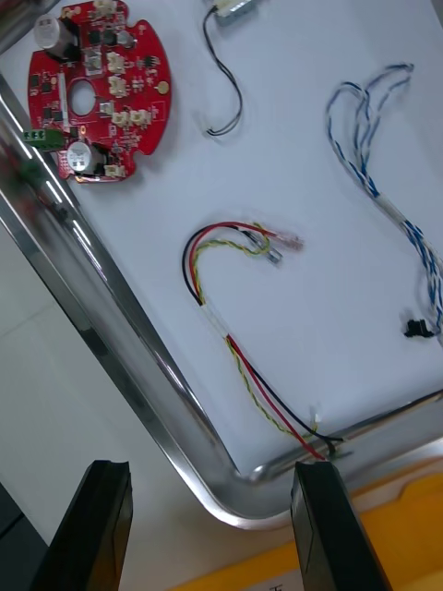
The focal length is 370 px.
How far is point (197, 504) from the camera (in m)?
0.258
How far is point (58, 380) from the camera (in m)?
0.252
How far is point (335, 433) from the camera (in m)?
0.229
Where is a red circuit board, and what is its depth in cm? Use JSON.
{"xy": [147, 75], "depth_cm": 18.8}
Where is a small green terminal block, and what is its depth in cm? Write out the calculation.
Position in the image: (46, 140)
Edge pixels: (44, 128), (44, 150)
Span in the image = 150 - 128 = 22 px
Physical span ≈ 1.3 cm
Depth = focal length * physical span / span in the image = 370 * 1.3 / 22 = 21.9 cm
